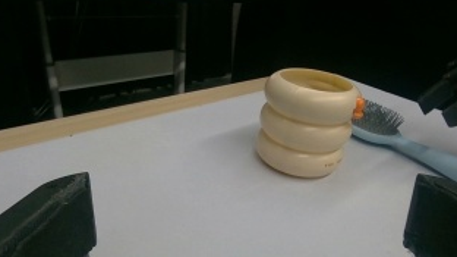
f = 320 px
Q1. Would the cream ribbed cup mostly fit inside a crop of the image's right half?
A1. yes

Q2. Sweeping your eyes across from the left edge, would the cream ribbed cup be seen before or after the midpoint?
A2. after

